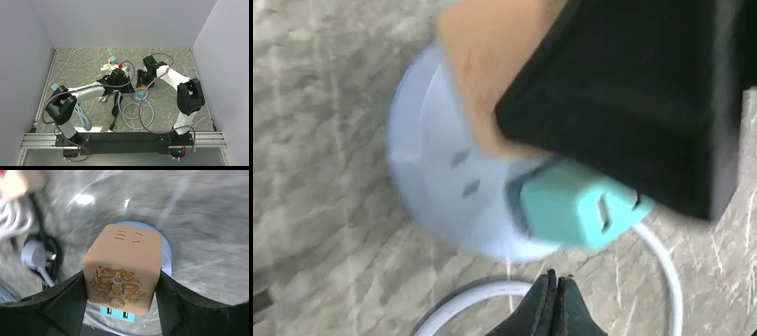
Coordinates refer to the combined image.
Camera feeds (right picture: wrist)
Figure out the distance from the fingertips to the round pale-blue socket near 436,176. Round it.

7cm

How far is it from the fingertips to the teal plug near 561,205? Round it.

4cm

